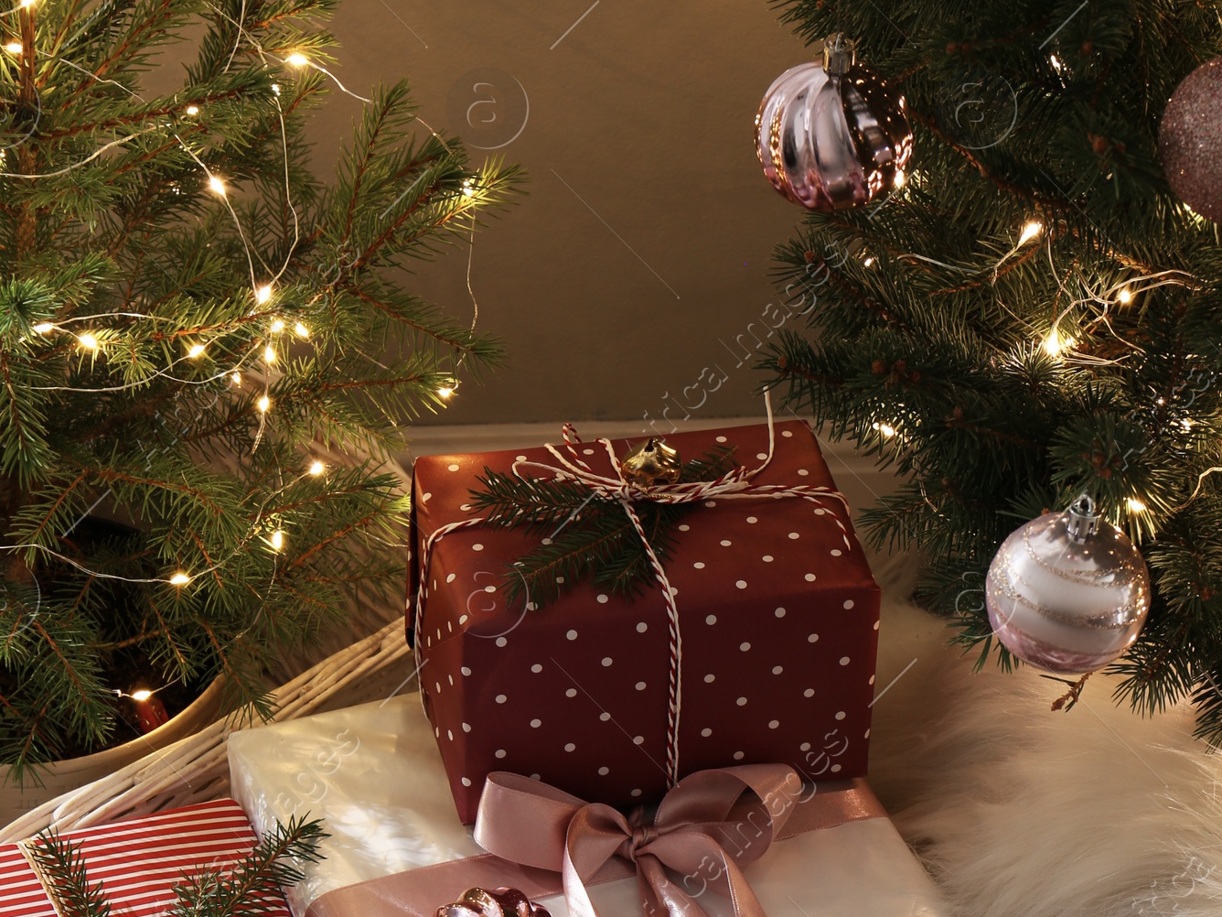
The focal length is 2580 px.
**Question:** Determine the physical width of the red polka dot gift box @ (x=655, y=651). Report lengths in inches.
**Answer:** Approximately 8.8 in.

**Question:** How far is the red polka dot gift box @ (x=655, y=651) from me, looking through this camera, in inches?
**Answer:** Approximately 47.5 in.

